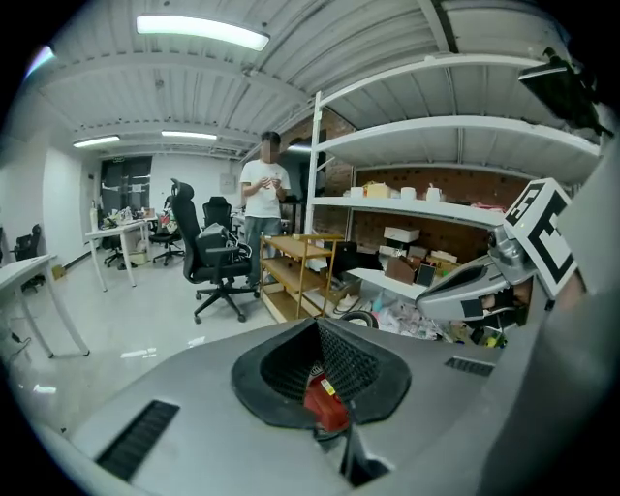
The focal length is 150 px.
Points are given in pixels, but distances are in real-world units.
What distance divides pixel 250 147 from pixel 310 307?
4.416 m

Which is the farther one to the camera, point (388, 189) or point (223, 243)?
point (223, 243)

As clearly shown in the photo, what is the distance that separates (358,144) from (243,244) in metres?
1.293

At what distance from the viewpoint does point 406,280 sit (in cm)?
67.3

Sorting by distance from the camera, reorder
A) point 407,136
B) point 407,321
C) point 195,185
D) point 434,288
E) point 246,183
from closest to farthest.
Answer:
point 434,288 → point 407,136 → point 407,321 → point 246,183 → point 195,185

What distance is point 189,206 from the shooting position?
0.985 metres

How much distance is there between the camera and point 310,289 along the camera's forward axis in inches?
36.41

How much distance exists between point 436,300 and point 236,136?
4.329 m

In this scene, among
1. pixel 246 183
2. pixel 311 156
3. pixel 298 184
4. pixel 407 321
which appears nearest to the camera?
pixel 407 321

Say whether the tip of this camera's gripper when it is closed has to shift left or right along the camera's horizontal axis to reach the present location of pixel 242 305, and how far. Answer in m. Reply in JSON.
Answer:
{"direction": "left", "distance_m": 0.694}

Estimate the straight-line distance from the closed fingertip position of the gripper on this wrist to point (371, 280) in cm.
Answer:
77.5

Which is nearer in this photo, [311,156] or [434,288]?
[434,288]

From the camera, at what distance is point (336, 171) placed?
5.473 feet

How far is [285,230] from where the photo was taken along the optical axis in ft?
6.083

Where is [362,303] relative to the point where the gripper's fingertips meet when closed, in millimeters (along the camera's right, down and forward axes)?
(387, 396, 1003)

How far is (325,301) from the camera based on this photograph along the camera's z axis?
1.012m

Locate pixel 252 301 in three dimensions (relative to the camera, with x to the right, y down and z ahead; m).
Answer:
(-0.616, 0.543, 1.372)

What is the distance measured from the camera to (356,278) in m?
1.201

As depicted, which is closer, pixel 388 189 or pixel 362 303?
pixel 388 189

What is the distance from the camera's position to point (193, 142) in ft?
8.840

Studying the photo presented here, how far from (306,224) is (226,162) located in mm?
4583

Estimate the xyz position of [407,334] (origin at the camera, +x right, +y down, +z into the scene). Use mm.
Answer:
(603, 560, 774)

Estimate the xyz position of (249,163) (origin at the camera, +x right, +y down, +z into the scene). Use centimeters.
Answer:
(-62.9, -83.3, 126.2)

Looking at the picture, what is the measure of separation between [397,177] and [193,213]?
183.9 cm

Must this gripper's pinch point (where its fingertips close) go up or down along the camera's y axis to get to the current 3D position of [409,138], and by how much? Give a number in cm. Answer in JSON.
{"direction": "up", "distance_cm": 67.8}

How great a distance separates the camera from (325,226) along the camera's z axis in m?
1.902

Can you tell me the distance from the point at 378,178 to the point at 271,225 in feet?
3.736
